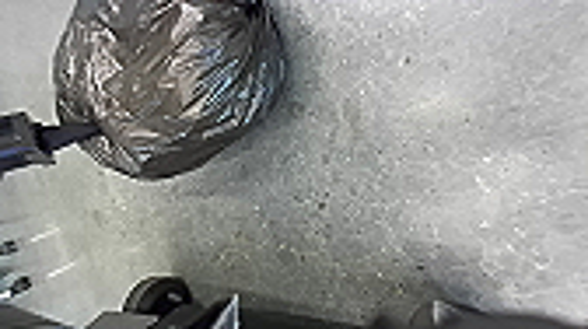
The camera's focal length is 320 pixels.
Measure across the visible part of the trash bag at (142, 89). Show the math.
Real span ≈ 28.8 cm
Opposite edges: (57, 89), (278, 89)
Apparent span = 278 − 57 = 221 px
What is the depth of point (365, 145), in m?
0.43
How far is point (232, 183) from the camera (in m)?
0.58
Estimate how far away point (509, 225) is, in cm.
35.9
